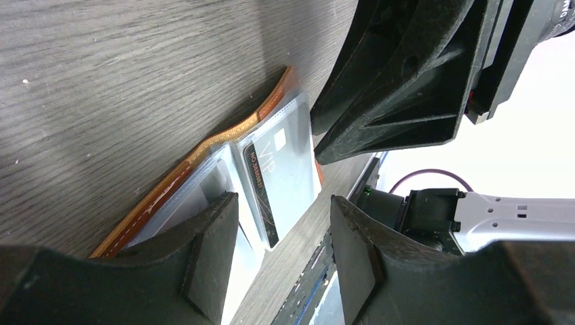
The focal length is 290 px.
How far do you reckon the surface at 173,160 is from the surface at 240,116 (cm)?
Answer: 4.7 cm.
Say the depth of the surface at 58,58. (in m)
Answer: 0.079 m.
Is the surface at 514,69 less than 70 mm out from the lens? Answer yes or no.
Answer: No.
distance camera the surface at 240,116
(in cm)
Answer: 15.5 cm.
